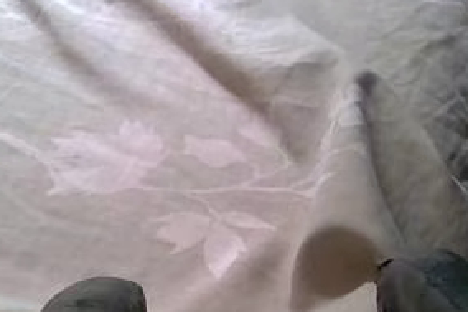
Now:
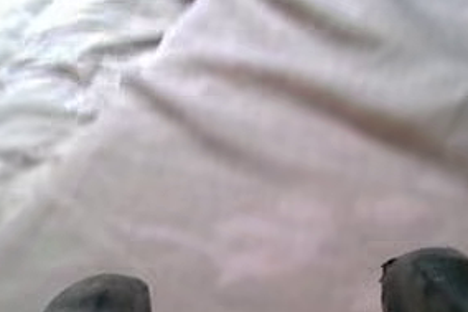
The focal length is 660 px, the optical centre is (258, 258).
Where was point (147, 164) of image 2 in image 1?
[4, 64]
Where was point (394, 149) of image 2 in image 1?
[230, 95]
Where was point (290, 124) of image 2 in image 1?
[146, 52]
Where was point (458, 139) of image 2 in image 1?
[283, 98]
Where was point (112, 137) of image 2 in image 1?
out of view
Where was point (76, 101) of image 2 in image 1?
out of view
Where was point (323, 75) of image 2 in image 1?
[187, 8]
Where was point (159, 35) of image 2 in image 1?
out of view
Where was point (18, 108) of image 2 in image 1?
out of view
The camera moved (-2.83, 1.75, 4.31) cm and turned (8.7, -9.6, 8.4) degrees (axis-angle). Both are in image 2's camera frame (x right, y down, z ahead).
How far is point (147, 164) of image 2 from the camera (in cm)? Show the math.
In image 1: (4, 64)
Lens distortion: small
Corrected for the turn = (4, 64) rotated by (-8.7, 9.6, -8.4) degrees = (113, 204)
Shift in y = 204 - 164 = 40 px
Pixels from centre = 204 - 258 = -54 px
Depth = (focal length * move down - pixels from centre * move ahead) / shift = (660 * 1.75 - (-54) * 4.31) / 40 = (1155 - (-232.74)) / 40 = 1387.74 / 40 = 34.7 cm
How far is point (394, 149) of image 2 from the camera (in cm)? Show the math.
In image 1: (230, 95)
Lens distortion: small
Corrected for the turn = (230, 95) rotated by (-8.7, 9.6, -8.4) degrees = (324, 195)
Shift in x = 324 - 394 = -70 px
Pixels from centre = 324 - 258 = 66 px
Depth = (focal length * move right - pixels from centre * move ahead) / shift = (660 * (-2.83) - 66 * 4.31) / (-70) = (-1867.8 - 284.46) / (-70) = -2152.26 / (-70) = 30.7 cm
